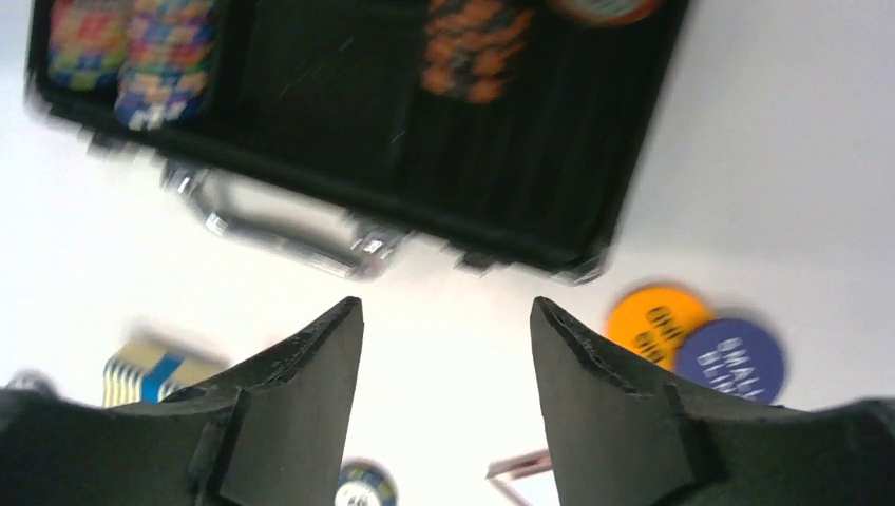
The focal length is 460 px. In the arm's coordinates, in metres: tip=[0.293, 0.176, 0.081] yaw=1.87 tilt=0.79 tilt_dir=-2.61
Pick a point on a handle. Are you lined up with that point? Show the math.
Handle: at (356, 263)
Spot straight below the gripper: (482, 268)
Gap right in the picture ≈ -0.066 m
Gap up in the picture ≈ 0.001 m
Picture right, in the arm's axes = (cos(yaw), sin(yaw)) = (cos(1.87), sin(1.87)) = (-0.295, 0.956)
Picture up, in the arm's axes = (-sin(yaw), cos(yaw)) = (-0.956, -0.295)
Move = gap right × picture right + gap up × picture up = -0.066 × (-0.295, 0.956) + 0.001 × (-0.956, -0.295) = (0.019, -0.063) m
Goal = tip + move = (0.293, 0.176) + (0.019, -0.063) = (0.312, 0.113) m
Distance to move = √(0.019² + (-0.063)²) = 0.066 m
Lined up (within 0.02 m)? 0.066 ≥ 0.02, so no
